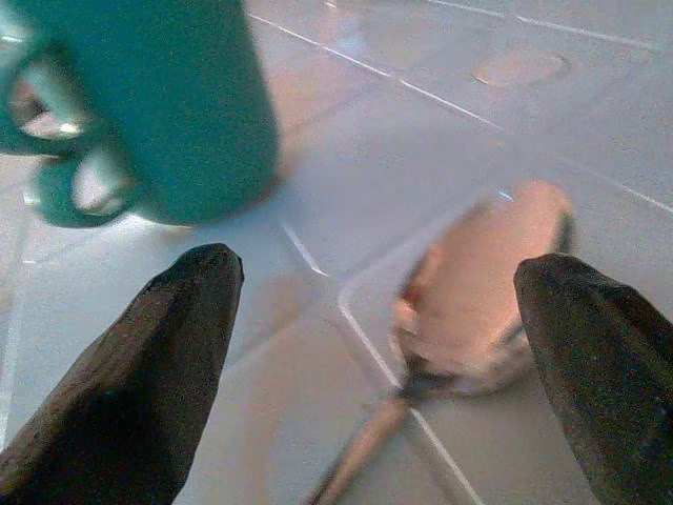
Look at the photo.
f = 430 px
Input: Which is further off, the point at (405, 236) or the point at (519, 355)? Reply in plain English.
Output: That's the point at (405, 236).
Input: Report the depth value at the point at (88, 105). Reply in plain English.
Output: Depth: 12.1cm.
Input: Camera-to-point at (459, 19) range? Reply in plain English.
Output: Approximately 30.1cm.
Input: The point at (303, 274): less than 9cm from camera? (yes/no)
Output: No
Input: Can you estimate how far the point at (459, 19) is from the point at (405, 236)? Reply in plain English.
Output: roughly 22.9cm
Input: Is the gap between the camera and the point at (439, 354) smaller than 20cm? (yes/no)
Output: Yes
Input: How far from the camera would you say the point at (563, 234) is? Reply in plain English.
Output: Its depth is about 12.2cm.
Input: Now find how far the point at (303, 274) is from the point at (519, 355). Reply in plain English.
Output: That's roughly 7.2cm.
